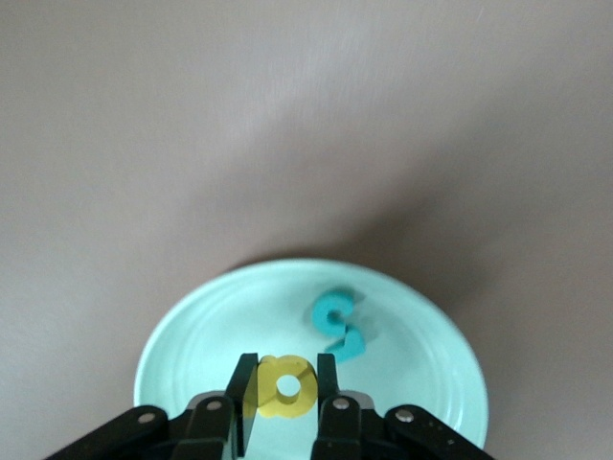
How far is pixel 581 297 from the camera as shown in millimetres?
204

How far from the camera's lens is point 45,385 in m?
0.237

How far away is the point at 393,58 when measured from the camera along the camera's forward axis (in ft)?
0.582

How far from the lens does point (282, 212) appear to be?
0.654 ft

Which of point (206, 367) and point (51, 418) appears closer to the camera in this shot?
point (206, 367)

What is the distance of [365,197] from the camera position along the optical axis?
195 millimetres

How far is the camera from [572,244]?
197 millimetres

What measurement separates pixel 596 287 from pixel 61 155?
299 millimetres

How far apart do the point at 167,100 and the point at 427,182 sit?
0.140 metres

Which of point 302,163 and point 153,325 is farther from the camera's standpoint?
point 153,325

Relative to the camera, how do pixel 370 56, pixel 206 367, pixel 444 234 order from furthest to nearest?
pixel 206 367 → pixel 444 234 → pixel 370 56

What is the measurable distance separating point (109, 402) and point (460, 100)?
0.900ft

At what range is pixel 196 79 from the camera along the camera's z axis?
7.25 inches

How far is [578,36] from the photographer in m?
0.171

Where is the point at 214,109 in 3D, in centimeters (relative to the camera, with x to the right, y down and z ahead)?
(-4.8, -6.3, 18.8)

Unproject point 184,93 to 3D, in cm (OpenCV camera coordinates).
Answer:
(-6.3, -7.1, 18.6)

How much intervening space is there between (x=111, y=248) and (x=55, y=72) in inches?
3.73

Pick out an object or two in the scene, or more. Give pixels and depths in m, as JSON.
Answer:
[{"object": "green plate", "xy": [207, 335], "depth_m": 0.211}]
